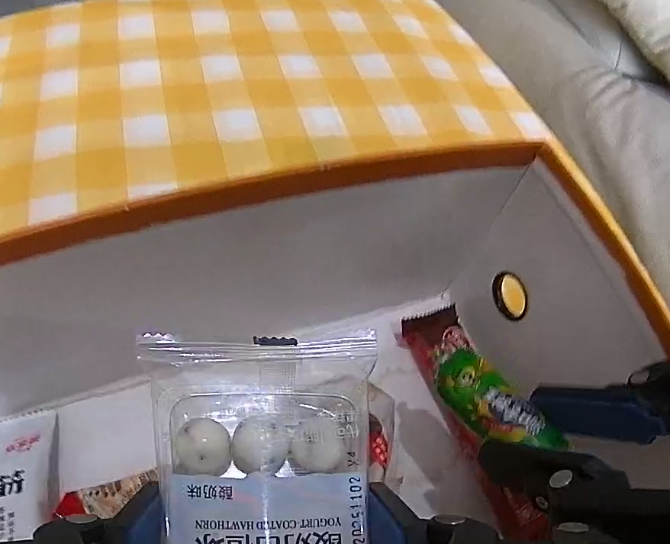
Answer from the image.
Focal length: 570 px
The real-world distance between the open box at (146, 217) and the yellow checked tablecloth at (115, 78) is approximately 24.1 centimeters.
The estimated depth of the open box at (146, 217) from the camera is 15.7 centimeters.
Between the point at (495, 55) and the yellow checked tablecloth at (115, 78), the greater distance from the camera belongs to the point at (495, 55).
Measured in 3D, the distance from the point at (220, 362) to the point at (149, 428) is 10.2 centimeters.
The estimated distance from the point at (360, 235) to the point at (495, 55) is 52.5 centimeters.
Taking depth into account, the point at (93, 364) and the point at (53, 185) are 13.4 centimeters apart.
